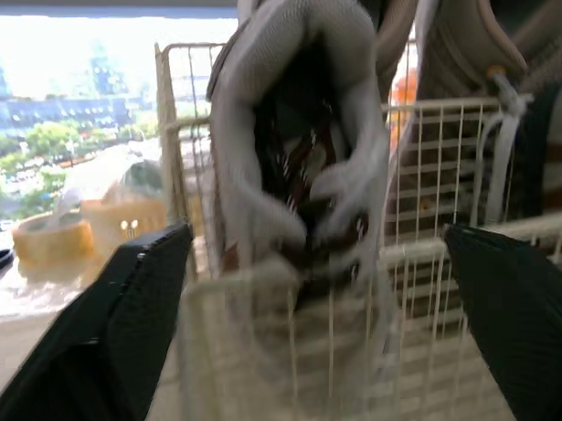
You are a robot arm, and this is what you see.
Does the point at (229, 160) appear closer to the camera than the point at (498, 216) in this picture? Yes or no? yes
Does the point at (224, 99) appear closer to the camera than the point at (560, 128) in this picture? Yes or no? yes
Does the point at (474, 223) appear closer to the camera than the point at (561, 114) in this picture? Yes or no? no
